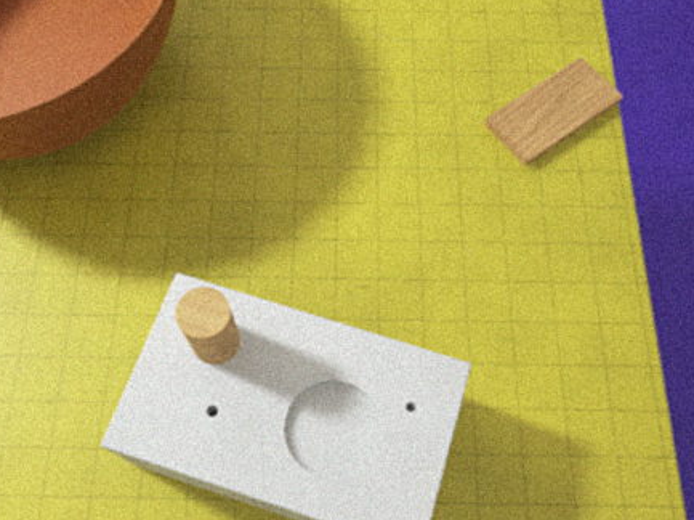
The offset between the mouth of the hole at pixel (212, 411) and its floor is 0.9 cm.
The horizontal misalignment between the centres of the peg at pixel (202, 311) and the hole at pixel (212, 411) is 2.9 cm.
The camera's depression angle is 65°.
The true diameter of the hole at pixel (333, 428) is 3.8 cm.
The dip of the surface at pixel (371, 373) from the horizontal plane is 0°.
